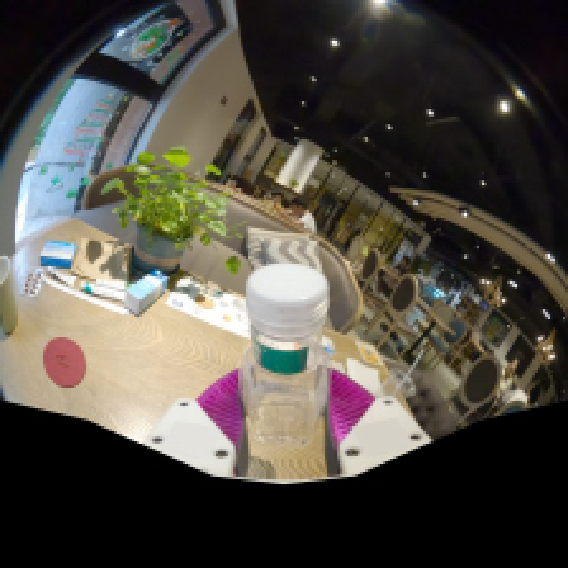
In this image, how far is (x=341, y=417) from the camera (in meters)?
0.088

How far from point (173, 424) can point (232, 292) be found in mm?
529

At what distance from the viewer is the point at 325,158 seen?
5359 millimetres

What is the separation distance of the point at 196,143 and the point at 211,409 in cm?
280.6

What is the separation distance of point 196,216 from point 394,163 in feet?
15.588

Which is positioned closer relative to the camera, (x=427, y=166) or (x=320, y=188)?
(x=427, y=166)

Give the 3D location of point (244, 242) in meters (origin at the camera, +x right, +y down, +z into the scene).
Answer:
(-0.263, -0.272, 1.439)

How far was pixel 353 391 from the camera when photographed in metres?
0.109

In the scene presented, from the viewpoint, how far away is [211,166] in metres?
0.484

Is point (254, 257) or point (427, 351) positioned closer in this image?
point (254, 257)

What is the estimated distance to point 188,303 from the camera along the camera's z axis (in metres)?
0.461

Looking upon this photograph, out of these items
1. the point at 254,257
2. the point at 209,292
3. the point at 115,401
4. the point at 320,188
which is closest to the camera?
the point at 115,401

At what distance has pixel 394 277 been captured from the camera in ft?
12.265

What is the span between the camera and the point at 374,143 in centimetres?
342.7

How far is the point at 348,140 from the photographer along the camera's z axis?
389.7cm

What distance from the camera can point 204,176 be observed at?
309.3 centimetres

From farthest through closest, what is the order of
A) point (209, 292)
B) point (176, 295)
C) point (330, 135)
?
1. point (330, 135)
2. point (209, 292)
3. point (176, 295)

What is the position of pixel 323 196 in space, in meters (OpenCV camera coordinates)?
(1.084, -2.420, 5.806)

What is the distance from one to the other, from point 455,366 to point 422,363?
5.429ft

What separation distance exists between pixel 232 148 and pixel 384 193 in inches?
163.07

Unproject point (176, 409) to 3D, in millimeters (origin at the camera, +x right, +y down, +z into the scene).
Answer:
(-53, 62, 86)

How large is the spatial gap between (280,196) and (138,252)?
3527 mm
